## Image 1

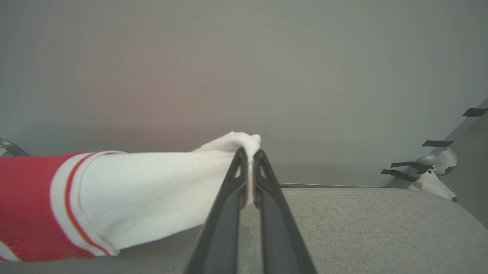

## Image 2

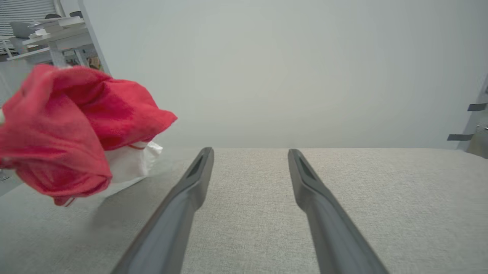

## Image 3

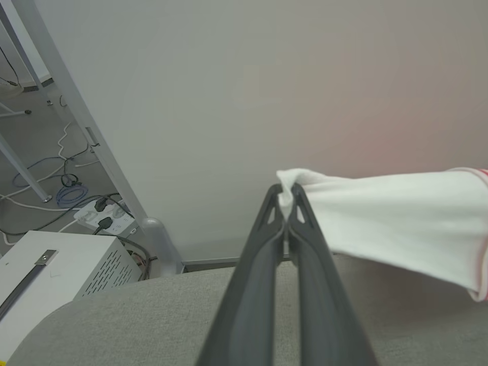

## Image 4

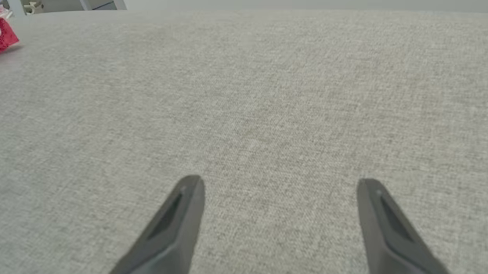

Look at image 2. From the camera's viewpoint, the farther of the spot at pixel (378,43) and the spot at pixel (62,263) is the spot at pixel (378,43).
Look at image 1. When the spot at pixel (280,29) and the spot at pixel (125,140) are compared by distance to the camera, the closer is the spot at pixel (280,29).
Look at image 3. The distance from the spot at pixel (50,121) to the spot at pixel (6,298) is 156.5 centimetres.
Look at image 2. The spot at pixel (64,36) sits 80.0 centimetres from the camera.
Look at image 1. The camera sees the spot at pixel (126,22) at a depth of 25.1 centimetres.
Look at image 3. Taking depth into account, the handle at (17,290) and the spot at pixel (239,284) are 68.6 centimetres apart.
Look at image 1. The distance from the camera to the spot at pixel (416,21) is 23.7 centimetres.
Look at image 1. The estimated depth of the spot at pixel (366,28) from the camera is 24.8 centimetres.
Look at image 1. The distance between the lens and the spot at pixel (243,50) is 27.5 centimetres.
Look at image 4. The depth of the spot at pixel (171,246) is 8.3 centimetres.
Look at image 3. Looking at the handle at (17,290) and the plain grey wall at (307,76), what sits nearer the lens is the plain grey wall.
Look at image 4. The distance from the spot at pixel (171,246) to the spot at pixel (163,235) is 0.4 centimetres.
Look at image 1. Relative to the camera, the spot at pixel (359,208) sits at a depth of 25.7 centimetres.
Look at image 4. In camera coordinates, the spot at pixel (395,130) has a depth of 16.2 centimetres.
